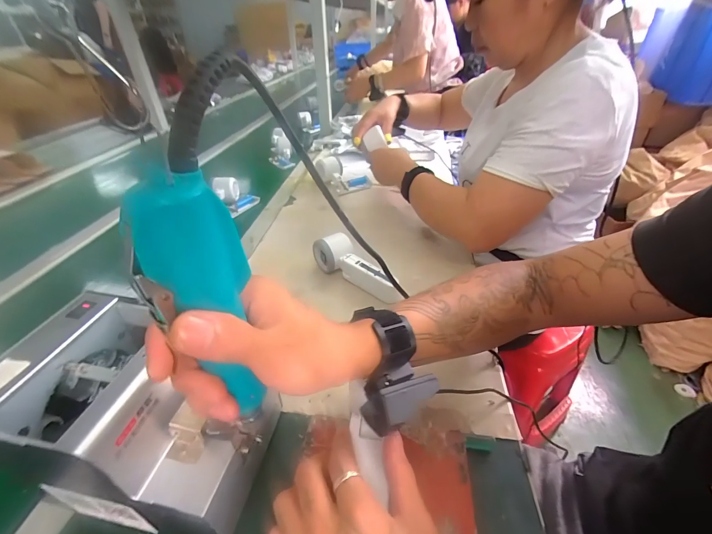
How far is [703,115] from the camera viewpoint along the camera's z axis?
1518 millimetres

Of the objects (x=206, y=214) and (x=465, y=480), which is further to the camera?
(x=465, y=480)

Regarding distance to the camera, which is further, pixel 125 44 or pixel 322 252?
pixel 125 44

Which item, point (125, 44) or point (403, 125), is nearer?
point (403, 125)

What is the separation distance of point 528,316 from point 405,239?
1.064 feet

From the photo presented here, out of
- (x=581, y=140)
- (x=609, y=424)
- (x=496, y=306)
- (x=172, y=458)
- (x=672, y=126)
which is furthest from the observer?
(x=672, y=126)

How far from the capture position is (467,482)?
10.59 inches

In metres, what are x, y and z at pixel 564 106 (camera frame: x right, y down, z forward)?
(0.278, -0.214, 0.431)

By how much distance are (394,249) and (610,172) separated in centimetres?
36.5

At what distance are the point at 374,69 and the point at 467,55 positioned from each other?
778 millimetres

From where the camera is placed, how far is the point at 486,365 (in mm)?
403

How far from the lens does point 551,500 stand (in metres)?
0.394

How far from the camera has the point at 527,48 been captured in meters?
0.517

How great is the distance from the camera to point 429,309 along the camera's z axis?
0.957 ft

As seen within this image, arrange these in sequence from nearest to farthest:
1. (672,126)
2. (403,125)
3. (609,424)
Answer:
(403,125) → (609,424) → (672,126)

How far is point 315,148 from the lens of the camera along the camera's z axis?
1051 millimetres

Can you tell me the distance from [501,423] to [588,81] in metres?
0.443

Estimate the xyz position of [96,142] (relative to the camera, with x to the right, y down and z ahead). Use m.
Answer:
(-0.969, -0.465, 1.205)

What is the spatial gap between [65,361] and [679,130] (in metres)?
2.366

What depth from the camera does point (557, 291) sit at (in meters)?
0.308

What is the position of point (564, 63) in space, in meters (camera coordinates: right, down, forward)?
(0.300, -0.292, 0.463)

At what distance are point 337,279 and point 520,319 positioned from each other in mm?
292

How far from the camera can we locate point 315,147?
105.3 centimetres
